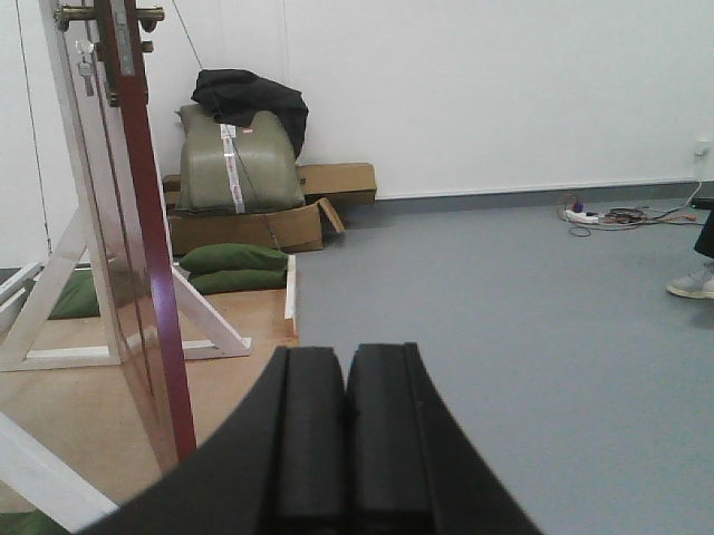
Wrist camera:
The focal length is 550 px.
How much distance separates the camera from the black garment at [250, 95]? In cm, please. The depth is 290 centimetres.
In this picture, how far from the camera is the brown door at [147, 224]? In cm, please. 94 centimetres or so.
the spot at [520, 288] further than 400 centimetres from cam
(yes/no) no
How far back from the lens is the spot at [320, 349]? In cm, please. 13 centimetres.
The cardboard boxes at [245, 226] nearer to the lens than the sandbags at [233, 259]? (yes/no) no
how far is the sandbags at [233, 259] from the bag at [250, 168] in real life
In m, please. About 0.57 metres apart.
